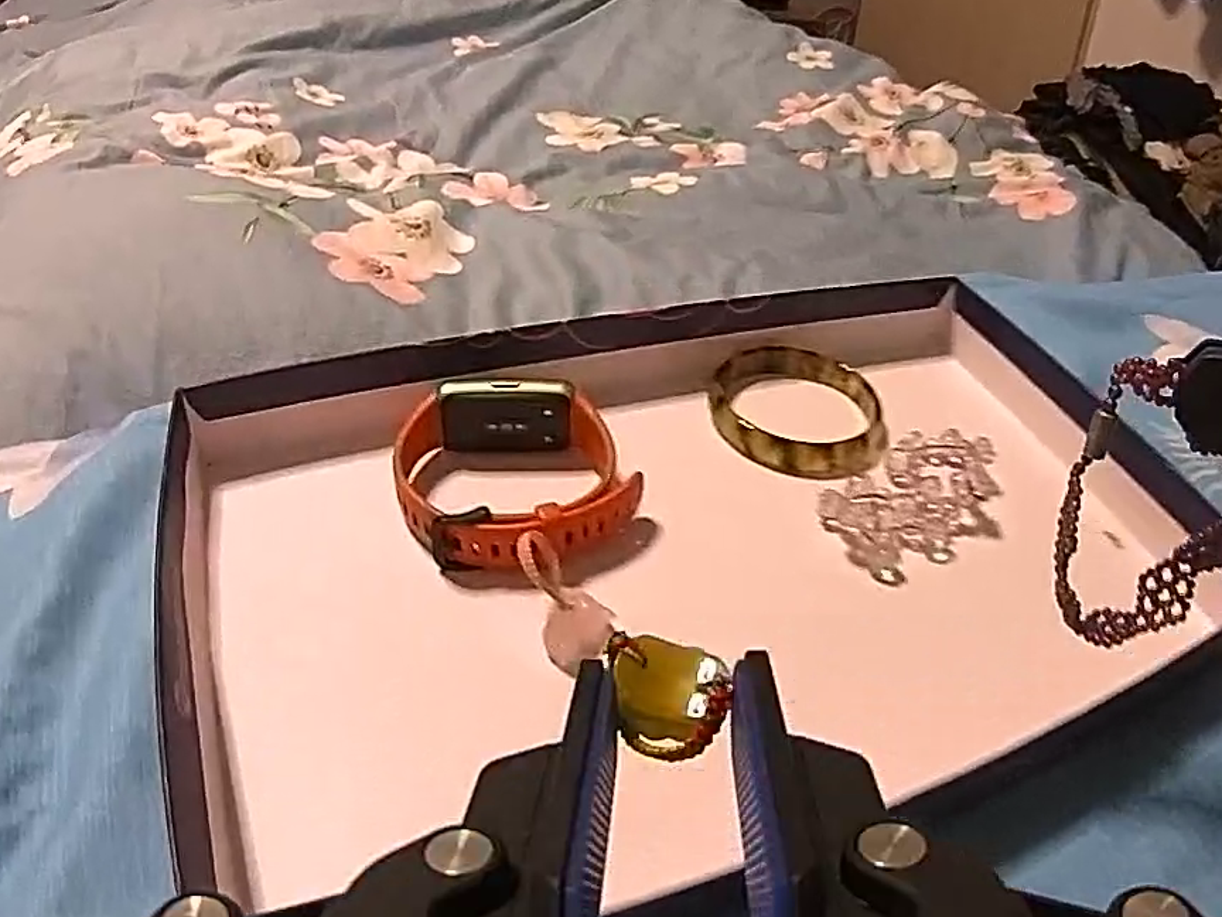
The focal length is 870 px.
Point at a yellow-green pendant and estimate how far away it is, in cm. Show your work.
Pixel: (671, 688)
Opposite edges: (668, 641), (675, 758)
Size in pixels = √((675 − 668)² + (758 − 641)²) = 117 px
Real size ≈ 1.8 cm
Depth = focal length × real size ÷ size in pixels = 870 × 1.8 ÷ 117 = 13.4 cm
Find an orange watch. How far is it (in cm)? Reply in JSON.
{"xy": [474, 413], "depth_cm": 26.3}
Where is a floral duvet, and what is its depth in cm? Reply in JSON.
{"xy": [348, 113], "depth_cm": 76.4}
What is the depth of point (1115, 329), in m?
0.389
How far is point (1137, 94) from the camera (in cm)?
144.0
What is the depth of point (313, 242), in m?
0.490
